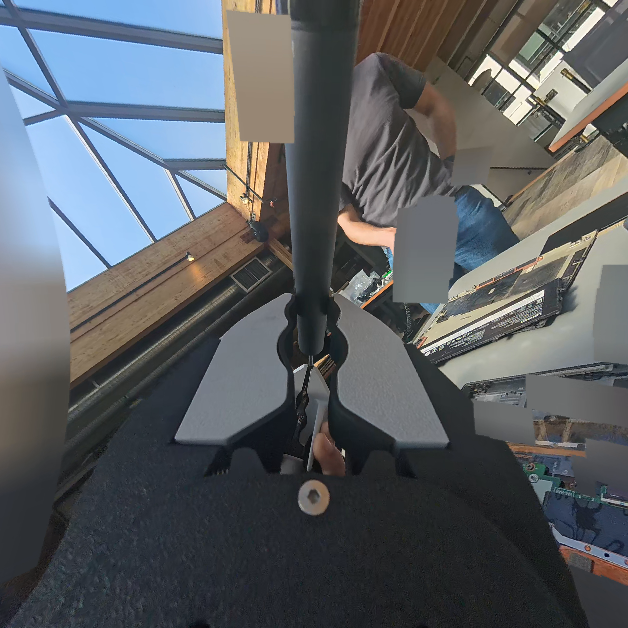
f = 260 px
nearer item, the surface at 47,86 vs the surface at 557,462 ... the surface at 557,462
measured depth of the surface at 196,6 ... 10 ft
